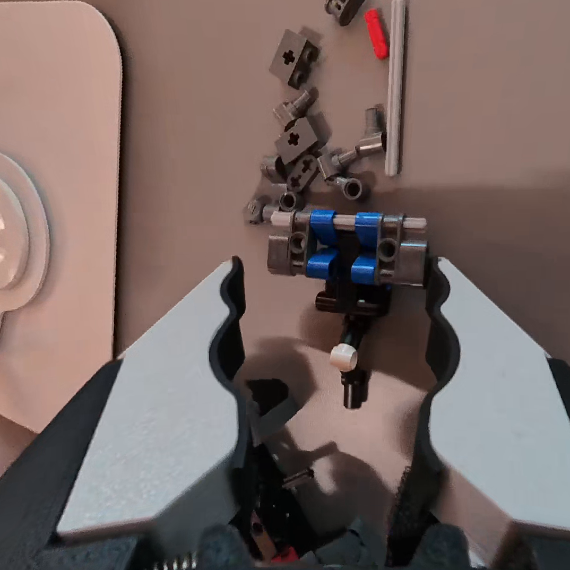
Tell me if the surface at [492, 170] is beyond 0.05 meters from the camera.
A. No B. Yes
B
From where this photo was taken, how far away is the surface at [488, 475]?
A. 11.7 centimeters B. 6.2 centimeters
B
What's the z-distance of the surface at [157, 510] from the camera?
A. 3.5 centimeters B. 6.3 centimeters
B
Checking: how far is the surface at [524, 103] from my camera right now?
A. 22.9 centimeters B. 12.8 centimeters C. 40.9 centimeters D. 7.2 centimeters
B
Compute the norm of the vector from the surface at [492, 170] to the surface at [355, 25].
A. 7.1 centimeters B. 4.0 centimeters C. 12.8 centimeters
A
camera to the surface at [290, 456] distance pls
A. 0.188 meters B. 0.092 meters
A
